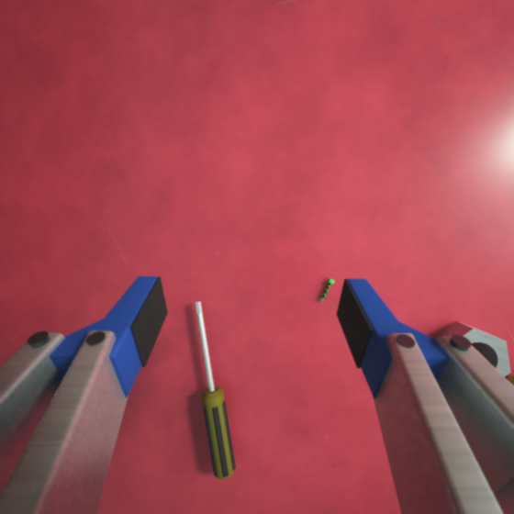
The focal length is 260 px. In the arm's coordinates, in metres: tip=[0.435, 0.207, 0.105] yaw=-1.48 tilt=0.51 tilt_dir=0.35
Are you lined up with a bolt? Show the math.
Bolt: at (327, 288)
Spot straight below the gripper: (272, 270)
Error right in the picture ≈ 0.044 m
Error up in the picture ≈ -0.012 m
Picture right, in the arm's axes = (cos(yaw), sin(yaw)) = (cos(-1.48), sin(-1.48)) = (0.091, -0.996)
Picture up, in the arm's axes = (-sin(yaw), cos(yaw)) = (0.996, 0.091)
Move = error right * picture right + error up * picture up = 0.044 * (0.091, -0.996) + (-0.012) * (0.996, 0.091) = (-0.008, -0.045) m
Goal = tip + move = (0.435, 0.207) + (-0.008, -0.045) = (0.427, 0.162) m
Distance to move = sqrt((-0.008)^2 + (-0.045)^2) = 0.046 m
Lined up (within 0.02 m)? 0.046 >= 0.02, so no
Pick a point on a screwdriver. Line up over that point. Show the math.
Screwdriver: at (216, 415)
Spot straight below the gripper: (272, 270)
Error right in the picture ≈ -0.043 m
Error up in the picture ≈ -0.116 m
Picture right, in the arm's axes = (cos(yaw), sin(yaw)) = (cos(-1.48), sin(-1.48)) = (0.091, -0.996)
Picture up, in the arm's axes = (-sin(yaw), cos(yaw)) = (0.996, 0.091)
Move = error right * picture right + error up * picture up = -0.043 * (0.091, -0.996) + (-0.116) * (0.996, 0.091) = (-0.119, 0.032) m
Goal = tip + move = (0.435, 0.207) + (-0.119, 0.032) = (0.316, 0.239) m
Distance to move = sqrt((-0.119)^2 + 0.032^2) = 0.123 m
Lined up to begin with (within 0.02 m)? 0.123 >= 0.02, so no
